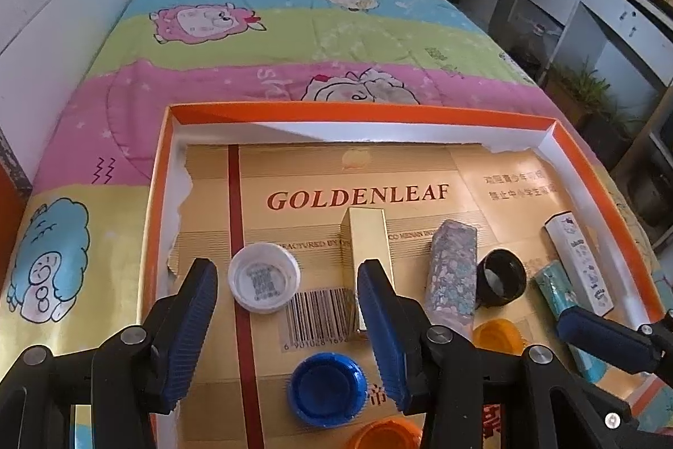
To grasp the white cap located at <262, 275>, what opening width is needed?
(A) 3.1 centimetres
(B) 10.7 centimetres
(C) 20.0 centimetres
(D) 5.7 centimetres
A
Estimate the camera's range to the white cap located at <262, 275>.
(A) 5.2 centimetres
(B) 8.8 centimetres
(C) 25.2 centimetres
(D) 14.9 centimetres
D
